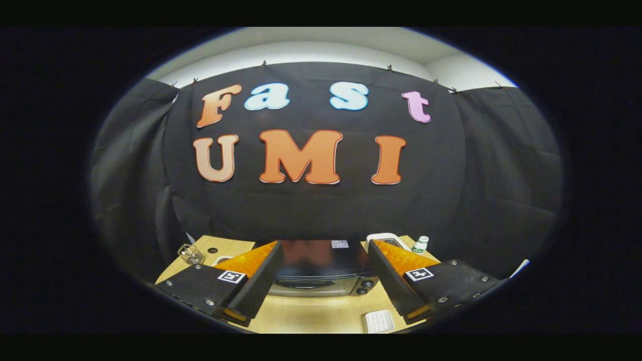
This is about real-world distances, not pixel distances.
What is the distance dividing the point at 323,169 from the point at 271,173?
212 mm

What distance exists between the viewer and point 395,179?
690 mm

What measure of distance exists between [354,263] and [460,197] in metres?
0.84

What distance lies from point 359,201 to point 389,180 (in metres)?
0.17

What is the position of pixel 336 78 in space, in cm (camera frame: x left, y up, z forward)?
(-4.6, 53.3, 55.3)

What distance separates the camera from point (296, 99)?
0.57 metres

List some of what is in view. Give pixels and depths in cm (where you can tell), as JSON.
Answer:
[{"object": "small white bottle", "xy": [420, 244], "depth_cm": 49.7}, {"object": "small white ridged slab", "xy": [378, 320]}, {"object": "light wooden table", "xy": [321, 313]}]

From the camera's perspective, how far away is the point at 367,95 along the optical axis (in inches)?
22.93

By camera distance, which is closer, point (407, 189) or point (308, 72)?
point (308, 72)

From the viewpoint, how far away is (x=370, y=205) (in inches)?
28.19

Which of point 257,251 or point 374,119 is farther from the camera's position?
point 374,119

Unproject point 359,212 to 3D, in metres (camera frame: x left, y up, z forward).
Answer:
(-0.152, -0.133, 0.722)

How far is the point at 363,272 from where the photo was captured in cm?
34.4

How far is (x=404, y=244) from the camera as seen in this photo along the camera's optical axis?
0.53m

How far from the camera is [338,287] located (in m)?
0.34

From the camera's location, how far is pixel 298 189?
666 millimetres

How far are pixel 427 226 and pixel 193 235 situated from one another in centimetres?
137.8

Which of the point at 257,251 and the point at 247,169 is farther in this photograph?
the point at 247,169
